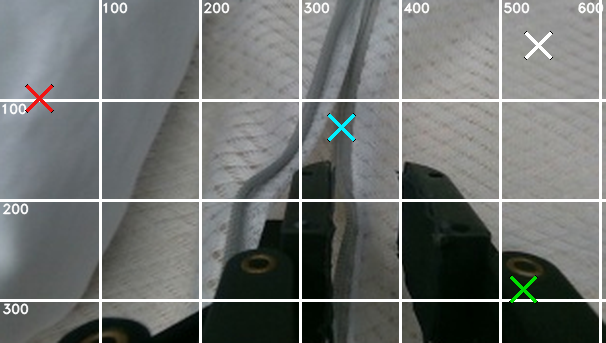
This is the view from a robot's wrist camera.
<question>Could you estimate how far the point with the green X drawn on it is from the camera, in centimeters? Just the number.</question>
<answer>6.3</answer>
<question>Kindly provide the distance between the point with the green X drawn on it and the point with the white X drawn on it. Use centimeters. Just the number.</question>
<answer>13.7</answer>
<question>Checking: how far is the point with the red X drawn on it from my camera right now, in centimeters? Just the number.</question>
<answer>9.3</answer>
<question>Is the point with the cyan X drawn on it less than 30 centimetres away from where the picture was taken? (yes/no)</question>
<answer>yes</answer>
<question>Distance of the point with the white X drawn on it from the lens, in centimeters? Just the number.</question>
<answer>16.4</answer>
